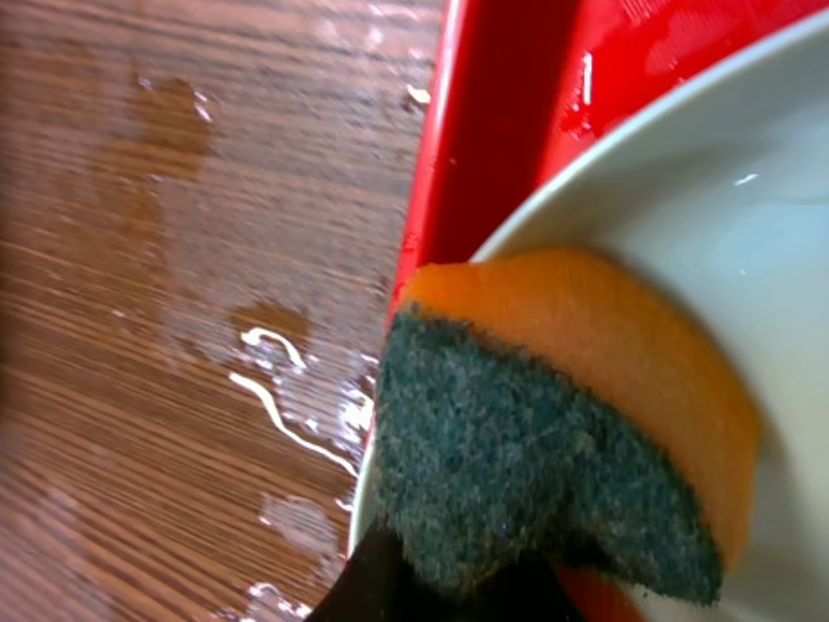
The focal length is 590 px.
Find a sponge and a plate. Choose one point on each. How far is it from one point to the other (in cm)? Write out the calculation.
Sponge: at (569, 423), depth ≈ 7.2 cm
Plate: at (804, 191), depth ≈ 8.1 cm
Offset in the image plane ≈ 4.6 cm
Depth offset = 8.1 - 7.2 = 0.9 cm
Total distance = sqrt(offset in the image plane^2 + depth offset^2) = sqrt(4.6^2 + 0.9^2) = 4.7 cm
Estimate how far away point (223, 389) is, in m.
0.130
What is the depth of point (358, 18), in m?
0.099
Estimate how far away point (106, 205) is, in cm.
13.1
